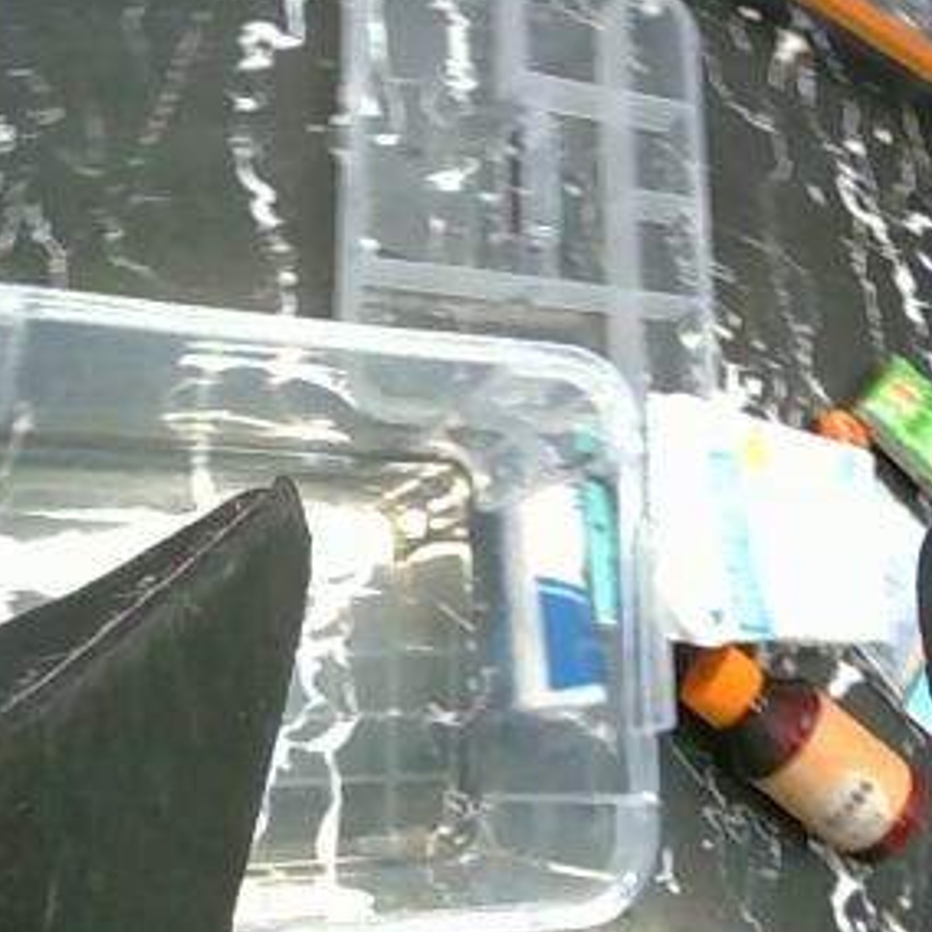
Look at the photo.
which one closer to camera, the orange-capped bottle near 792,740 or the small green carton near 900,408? orange-capped bottle
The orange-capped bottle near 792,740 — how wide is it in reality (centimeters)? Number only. 4.2
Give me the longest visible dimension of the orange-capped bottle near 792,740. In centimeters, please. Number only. 10.5
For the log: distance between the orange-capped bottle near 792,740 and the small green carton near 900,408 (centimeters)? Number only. 16.5
